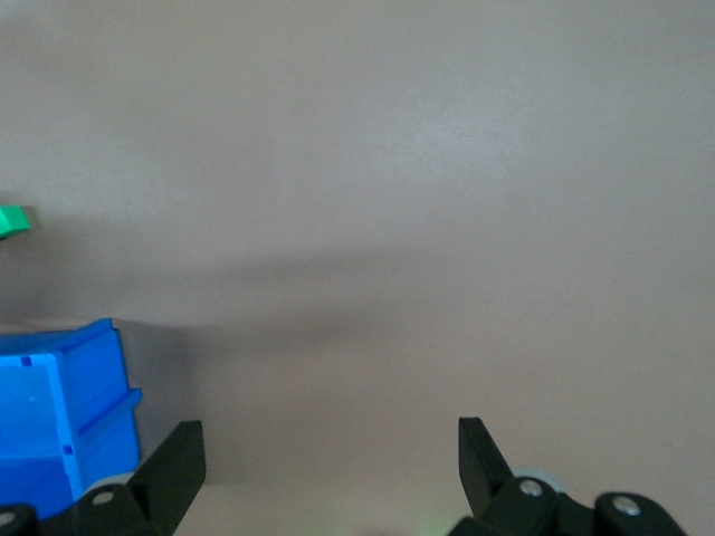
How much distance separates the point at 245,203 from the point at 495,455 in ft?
1.770

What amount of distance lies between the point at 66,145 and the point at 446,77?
0.532 metres

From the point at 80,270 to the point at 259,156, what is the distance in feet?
1.059

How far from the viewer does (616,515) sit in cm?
9.2

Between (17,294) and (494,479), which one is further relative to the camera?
(17,294)

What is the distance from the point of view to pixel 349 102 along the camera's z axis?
56.6 cm

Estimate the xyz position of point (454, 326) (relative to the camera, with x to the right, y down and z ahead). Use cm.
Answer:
(13.3, 8.1, 61.3)

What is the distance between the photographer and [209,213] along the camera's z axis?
0.608 meters

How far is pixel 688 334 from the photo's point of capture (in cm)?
59.1

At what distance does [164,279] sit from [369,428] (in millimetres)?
375

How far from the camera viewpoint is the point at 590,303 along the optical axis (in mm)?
593

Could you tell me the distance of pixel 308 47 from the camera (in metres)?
0.556

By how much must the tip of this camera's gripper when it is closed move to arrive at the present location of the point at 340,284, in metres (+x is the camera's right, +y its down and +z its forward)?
(-0.018, -0.039, 0.450)

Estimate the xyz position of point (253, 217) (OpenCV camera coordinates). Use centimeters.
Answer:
(-15.0, -7.4, 60.4)

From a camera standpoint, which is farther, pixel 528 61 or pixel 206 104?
pixel 206 104

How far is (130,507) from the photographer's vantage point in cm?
10.2

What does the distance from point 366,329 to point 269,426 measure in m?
0.217

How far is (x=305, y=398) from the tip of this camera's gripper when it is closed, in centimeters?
50.9

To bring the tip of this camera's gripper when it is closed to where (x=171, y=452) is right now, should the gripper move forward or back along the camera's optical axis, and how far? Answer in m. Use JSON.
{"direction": "back", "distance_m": 0.034}

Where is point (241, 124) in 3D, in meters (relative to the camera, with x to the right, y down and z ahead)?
(-0.160, -0.196, 0.581)

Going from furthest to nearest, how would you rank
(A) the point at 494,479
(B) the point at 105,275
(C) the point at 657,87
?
(B) the point at 105,275 → (C) the point at 657,87 → (A) the point at 494,479

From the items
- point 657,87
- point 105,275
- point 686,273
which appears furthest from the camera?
point 105,275

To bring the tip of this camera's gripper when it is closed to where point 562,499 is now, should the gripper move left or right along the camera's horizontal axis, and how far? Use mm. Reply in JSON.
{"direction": "right", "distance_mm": 60}

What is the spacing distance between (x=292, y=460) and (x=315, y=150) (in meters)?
0.469

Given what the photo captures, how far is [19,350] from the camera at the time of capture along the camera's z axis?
542mm

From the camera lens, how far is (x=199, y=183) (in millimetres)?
601

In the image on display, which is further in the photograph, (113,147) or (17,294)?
(17,294)
